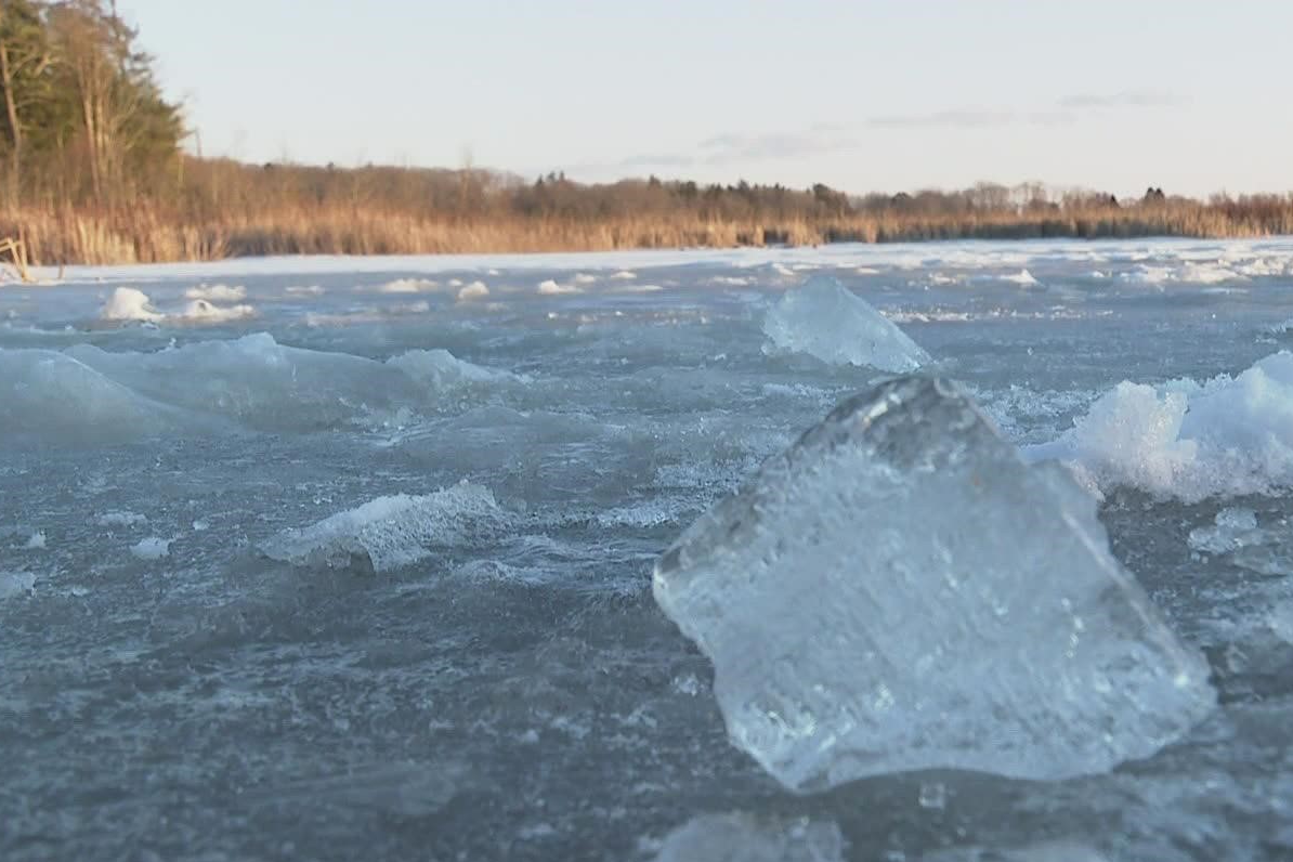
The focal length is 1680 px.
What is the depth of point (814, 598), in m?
0.374
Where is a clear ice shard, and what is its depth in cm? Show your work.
Pixel: (926, 606)
Edges: (680, 539), (1209, 686)
Apparent span = √((1209 − 680)² + (686 − 539)²) = 549 px
Real span ≈ 12.0 cm
Distance from the camera = focal length × real span / apparent span = 1680 × 12.0 / 549 = 36.7 cm
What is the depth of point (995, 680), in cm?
36.2
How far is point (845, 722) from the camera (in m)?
0.362
